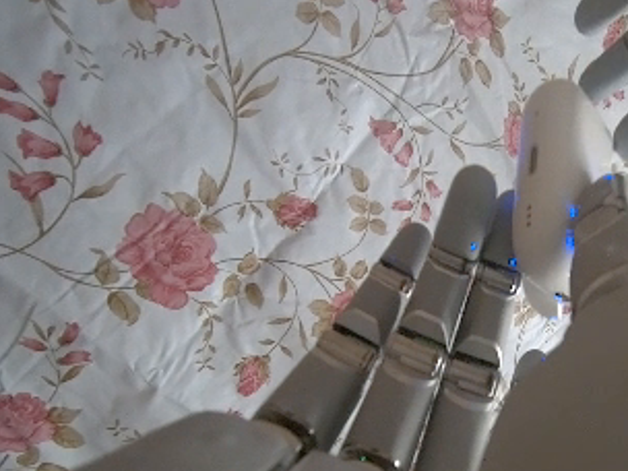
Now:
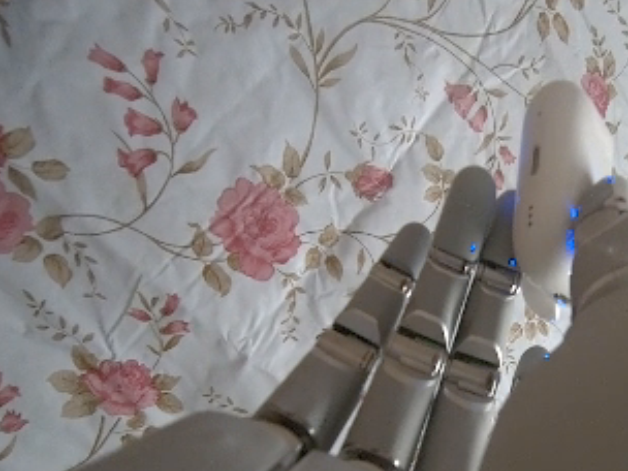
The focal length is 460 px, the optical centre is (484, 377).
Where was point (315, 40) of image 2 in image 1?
[232, 71]
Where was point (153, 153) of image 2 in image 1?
[51, 177]
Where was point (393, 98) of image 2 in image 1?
[316, 130]
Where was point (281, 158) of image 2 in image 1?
[197, 185]
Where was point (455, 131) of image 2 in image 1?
[381, 164]
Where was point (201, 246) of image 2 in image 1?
[106, 273]
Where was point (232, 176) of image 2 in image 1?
[142, 202]
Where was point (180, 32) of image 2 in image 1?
[84, 55]
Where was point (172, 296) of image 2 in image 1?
[72, 325]
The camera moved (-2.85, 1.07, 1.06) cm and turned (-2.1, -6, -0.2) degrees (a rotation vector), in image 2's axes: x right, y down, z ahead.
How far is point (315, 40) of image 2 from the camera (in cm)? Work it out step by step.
Same point in image 1: (232, 71)
Lens distortion: small, but non-square pixels can throw off triangulation
Depth by eye ≈ 42.2 cm
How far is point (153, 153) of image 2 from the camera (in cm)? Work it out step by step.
Same point in image 1: (51, 177)
Lens distortion: small, but non-square pixels can throw off triangulation
Depth by eye ≈ 40.2 cm
